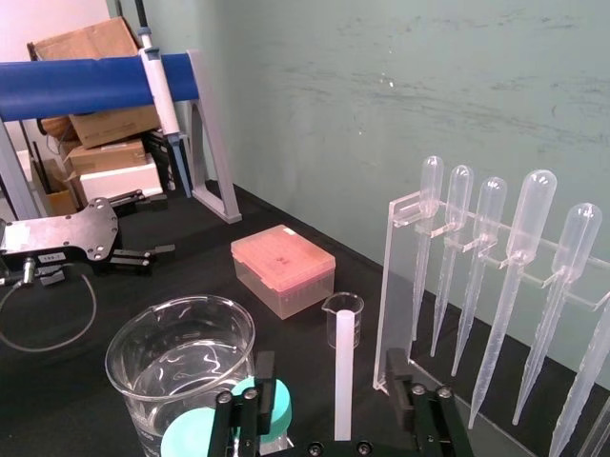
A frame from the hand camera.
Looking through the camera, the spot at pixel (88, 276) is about 52.4 centimeters away.
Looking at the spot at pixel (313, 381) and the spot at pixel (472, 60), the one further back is the spot at pixel (472, 60).
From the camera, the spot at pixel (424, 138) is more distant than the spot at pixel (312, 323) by 28.5 centimeters.
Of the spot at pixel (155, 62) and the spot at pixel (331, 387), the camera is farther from the spot at pixel (155, 62).
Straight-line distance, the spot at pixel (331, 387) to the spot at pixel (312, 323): 9.0 centimeters.
